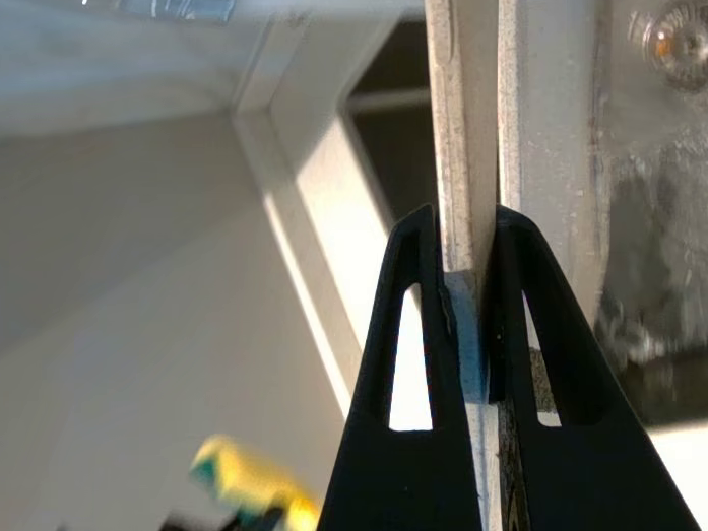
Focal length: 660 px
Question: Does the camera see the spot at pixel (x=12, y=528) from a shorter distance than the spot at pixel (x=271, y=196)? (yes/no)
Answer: Yes

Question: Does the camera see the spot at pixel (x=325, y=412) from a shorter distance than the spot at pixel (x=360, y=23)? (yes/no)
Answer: No

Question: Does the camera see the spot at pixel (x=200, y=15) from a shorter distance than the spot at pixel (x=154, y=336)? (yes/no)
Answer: Yes

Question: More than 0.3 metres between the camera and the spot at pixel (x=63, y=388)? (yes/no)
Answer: Yes

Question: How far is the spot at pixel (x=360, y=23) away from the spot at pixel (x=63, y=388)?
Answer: 0.480 metres

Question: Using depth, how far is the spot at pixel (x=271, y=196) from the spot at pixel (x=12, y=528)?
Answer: 0.443 metres

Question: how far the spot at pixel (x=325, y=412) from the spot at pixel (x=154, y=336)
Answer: 0.213 metres

